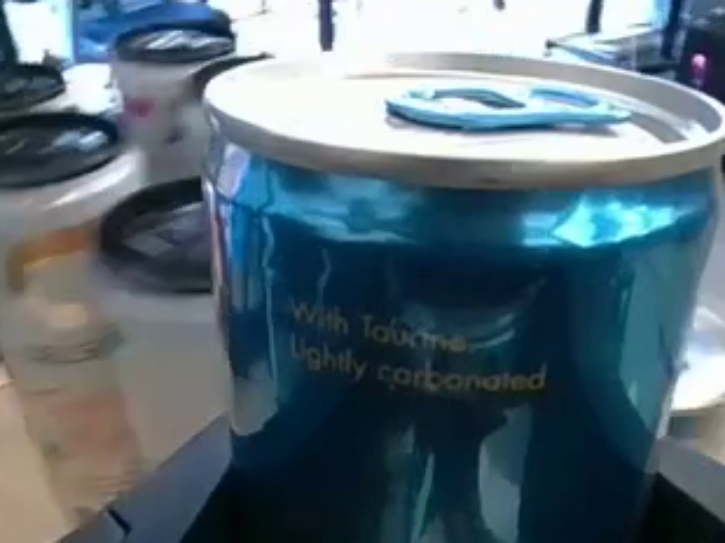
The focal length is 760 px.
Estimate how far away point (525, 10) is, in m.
3.821
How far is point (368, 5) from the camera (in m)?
3.701
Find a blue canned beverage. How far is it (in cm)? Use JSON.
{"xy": [466, 338], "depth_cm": 6.4}
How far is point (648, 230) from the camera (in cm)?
6.3
